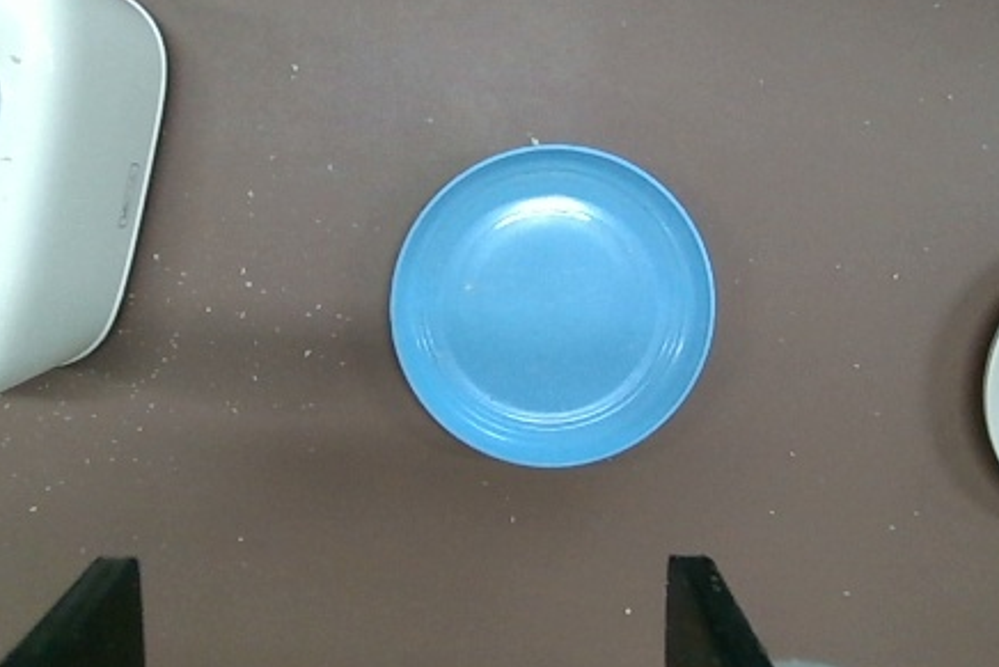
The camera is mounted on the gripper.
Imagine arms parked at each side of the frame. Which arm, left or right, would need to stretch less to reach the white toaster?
left
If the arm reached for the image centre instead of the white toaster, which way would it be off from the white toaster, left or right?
right
